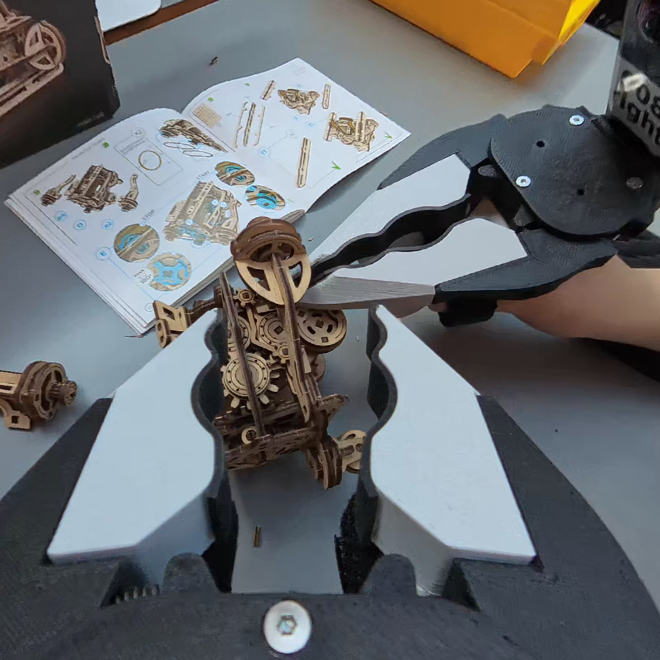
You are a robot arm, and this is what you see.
**Question:** Nearer to camera: the wooden model seen at (271, 365), or pixel (539, 512)?
**Answer:** pixel (539, 512)

**Question:** Which is closest to the camera between pixel (578, 472) and pixel (469, 36)?
**Answer:** pixel (578, 472)

**Question:** For pixel (173, 574) and pixel (295, 489), which is farther from the camera?
**Answer:** pixel (295, 489)

